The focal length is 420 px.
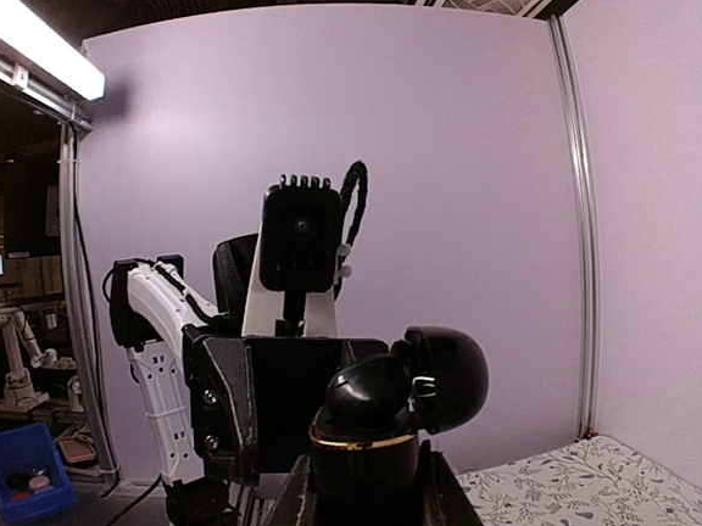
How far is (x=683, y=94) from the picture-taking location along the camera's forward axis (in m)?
0.48

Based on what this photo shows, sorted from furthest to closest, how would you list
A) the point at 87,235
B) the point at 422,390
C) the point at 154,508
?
the point at 87,235, the point at 154,508, the point at 422,390

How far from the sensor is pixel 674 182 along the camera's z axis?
536 mm

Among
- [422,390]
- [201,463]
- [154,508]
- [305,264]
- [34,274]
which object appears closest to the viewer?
[422,390]

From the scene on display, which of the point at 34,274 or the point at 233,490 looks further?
the point at 34,274

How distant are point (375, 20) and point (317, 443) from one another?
0.84 metres

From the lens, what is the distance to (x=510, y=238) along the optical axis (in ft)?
2.53

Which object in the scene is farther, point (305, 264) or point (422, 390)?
point (305, 264)

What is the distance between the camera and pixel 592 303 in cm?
77.8

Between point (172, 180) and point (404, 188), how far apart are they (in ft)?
1.39

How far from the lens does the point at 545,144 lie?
0.78 m

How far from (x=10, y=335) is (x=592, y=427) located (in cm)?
164.0

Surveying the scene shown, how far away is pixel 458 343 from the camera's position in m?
0.08

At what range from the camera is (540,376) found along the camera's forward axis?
788 millimetres

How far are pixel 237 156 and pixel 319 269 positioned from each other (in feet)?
1.92

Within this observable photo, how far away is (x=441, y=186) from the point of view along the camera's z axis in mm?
752

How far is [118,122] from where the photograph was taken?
683 millimetres

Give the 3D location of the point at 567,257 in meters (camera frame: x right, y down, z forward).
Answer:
(0.451, -0.011, 0.787)

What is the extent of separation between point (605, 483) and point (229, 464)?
709 millimetres

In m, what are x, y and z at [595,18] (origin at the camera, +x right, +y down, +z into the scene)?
(0.496, -0.500, 0.643)

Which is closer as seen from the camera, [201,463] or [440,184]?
[201,463]

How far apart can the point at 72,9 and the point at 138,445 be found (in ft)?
9.94

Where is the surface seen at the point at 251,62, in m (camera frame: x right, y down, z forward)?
(-0.190, -0.377, 0.707)
